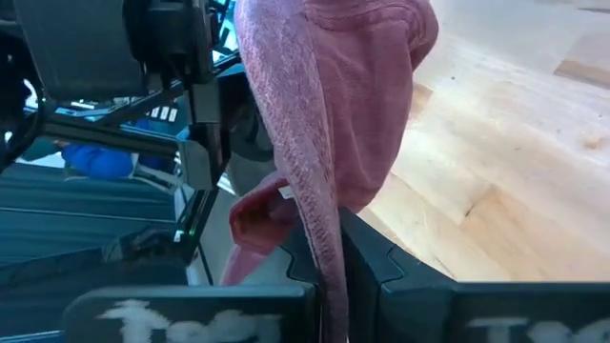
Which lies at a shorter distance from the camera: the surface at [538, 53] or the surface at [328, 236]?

the surface at [328, 236]

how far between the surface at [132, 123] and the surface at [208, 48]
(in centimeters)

around 45.0 cm

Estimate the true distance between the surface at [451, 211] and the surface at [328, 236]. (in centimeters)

around 22.7 cm

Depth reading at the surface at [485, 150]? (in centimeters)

around 24.8 cm

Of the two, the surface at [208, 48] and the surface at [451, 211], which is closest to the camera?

the surface at [208, 48]

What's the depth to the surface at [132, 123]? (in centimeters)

around 53.5 cm

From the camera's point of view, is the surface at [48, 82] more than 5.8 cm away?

yes

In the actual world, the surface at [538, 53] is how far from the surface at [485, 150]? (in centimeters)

around 7.9 cm

